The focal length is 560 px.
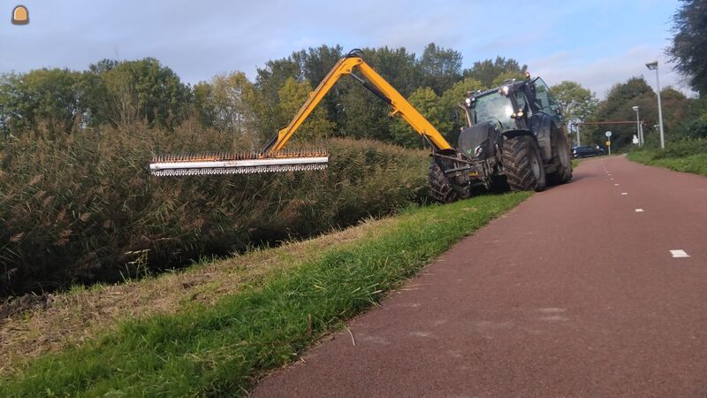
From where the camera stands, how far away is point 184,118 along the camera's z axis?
14086mm

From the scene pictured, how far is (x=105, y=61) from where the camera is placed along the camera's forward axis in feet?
165

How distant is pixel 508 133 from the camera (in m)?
15.7

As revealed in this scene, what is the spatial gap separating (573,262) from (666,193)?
345 inches

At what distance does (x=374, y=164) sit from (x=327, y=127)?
897 inches

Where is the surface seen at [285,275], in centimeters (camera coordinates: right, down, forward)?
(-86, 97, 710)

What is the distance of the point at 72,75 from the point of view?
38.2 meters

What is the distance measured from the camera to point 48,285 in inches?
330

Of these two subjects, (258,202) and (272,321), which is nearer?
(272,321)

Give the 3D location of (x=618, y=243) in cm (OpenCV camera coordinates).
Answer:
(361, 61, 764)

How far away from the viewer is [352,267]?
22.0ft

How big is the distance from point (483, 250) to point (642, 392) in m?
4.61

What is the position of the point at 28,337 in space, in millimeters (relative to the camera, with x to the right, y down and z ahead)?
(-3333, 1419, 5742)

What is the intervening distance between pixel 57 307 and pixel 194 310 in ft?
7.28

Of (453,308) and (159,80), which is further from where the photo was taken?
(159,80)

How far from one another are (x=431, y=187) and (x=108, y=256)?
31.9 ft

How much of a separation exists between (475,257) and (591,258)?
1.44m

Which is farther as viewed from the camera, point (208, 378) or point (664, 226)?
point (664, 226)

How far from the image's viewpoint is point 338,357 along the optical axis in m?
4.24

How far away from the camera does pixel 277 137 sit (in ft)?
43.6

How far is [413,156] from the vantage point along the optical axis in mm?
21734

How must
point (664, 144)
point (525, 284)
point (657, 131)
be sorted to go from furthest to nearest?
point (657, 131), point (664, 144), point (525, 284)

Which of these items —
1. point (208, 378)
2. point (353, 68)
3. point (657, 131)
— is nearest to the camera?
point (208, 378)
